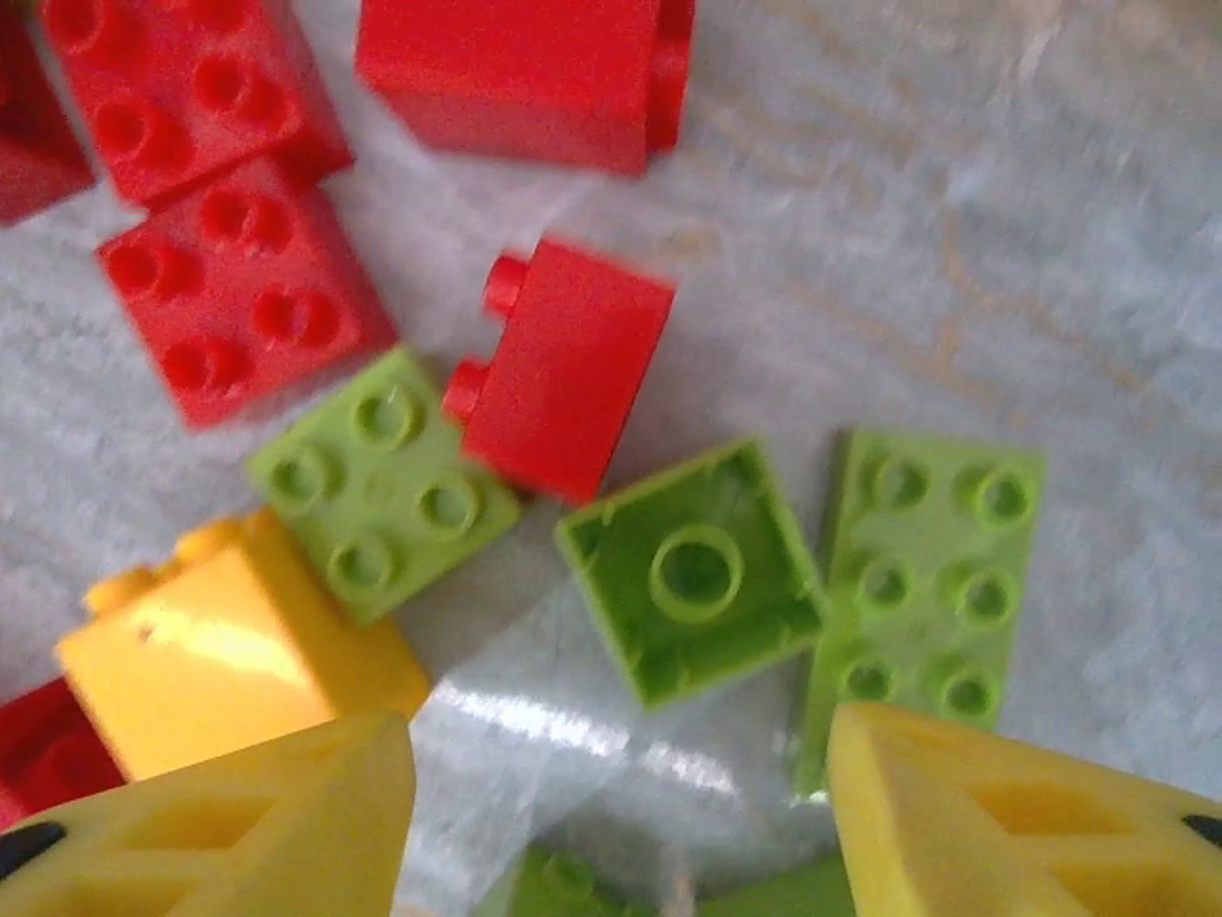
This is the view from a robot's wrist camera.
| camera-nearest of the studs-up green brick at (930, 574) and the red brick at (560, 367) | red brick |
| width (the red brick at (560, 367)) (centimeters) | 1.9 |
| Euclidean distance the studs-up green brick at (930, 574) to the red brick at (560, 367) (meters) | 0.069 |
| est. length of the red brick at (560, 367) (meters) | 0.032 |
